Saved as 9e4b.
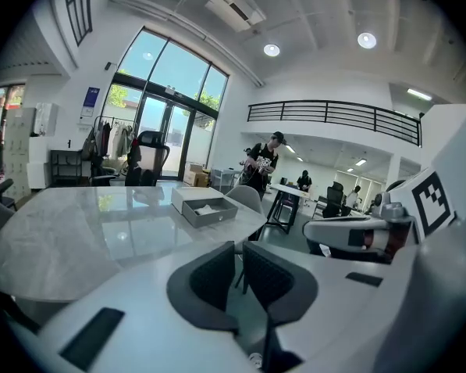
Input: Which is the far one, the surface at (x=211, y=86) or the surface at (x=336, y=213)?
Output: Probably the surface at (x=211, y=86).
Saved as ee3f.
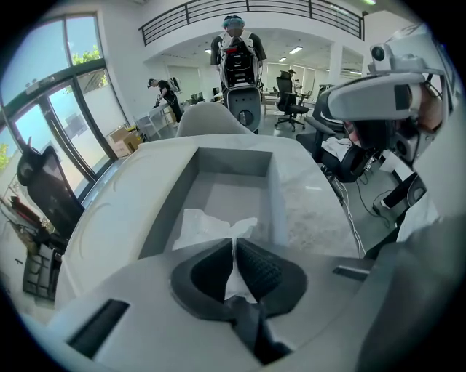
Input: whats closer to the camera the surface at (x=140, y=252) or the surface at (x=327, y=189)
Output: Looks like the surface at (x=140, y=252).
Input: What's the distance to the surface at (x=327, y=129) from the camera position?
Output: It's about 1.6 feet away.
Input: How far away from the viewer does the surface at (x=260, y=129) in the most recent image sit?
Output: Around 7.1 feet.
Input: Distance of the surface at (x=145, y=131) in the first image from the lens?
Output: Its depth is about 3.5 feet.
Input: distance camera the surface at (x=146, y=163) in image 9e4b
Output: 3.5 feet or so.
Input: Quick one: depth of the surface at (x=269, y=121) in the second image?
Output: It's roughly 8.3 feet from the lens.
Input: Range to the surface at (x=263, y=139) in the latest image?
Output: Approximately 1.0 feet.
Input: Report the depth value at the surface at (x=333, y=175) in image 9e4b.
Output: Maybe 15.8 feet.
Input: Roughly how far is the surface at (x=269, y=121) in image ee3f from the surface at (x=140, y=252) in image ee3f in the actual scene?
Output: 10.4 feet or so.
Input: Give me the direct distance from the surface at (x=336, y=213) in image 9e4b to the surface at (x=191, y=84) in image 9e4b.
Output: approx 17.4 feet
